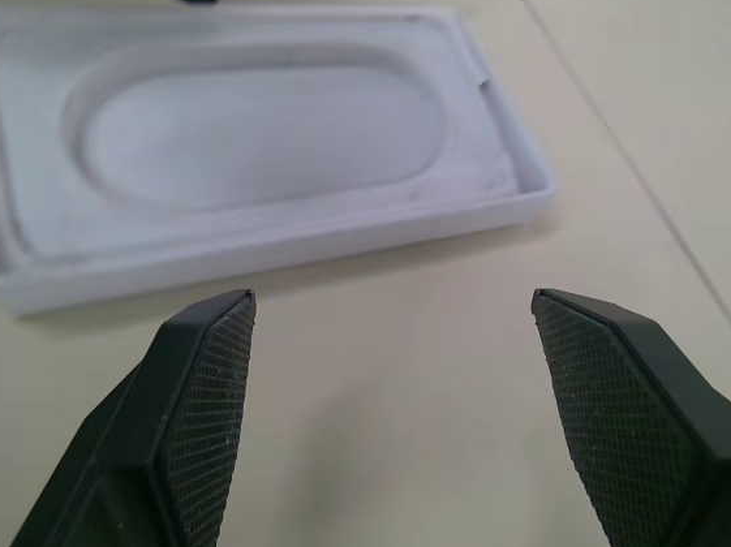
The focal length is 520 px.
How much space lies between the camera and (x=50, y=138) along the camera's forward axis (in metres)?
0.158

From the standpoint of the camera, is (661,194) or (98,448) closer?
(98,448)

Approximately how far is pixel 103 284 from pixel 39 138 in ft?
0.173

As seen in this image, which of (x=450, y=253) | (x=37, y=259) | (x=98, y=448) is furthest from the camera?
(x=450, y=253)

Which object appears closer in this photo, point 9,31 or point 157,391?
point 157,391

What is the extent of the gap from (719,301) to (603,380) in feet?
0.631

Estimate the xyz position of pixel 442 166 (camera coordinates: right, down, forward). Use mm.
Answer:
(30, -42, 201)

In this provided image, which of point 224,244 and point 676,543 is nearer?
point 676,543

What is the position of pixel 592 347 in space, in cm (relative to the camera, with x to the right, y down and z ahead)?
(3.4, 1.1, 7.8)

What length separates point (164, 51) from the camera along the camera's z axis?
0.604 ft

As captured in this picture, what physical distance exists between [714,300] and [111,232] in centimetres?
24.0

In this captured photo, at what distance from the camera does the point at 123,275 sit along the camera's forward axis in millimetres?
150

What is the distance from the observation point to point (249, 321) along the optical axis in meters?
0.097

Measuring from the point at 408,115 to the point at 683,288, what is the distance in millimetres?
139

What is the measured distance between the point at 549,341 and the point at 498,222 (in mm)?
112

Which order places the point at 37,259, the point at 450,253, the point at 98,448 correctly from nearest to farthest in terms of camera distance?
the point at 98,448 → the point at 37,259 → the point at 450,253

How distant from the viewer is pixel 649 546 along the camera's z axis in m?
0.065

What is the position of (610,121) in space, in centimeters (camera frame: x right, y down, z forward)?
(12.3, -7.6, 25.9)

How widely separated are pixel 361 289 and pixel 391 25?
4.93 inches

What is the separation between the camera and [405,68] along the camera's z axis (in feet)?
0.730

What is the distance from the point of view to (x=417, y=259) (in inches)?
7.50

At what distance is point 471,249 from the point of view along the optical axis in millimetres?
200

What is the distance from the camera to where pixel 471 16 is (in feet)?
0.869
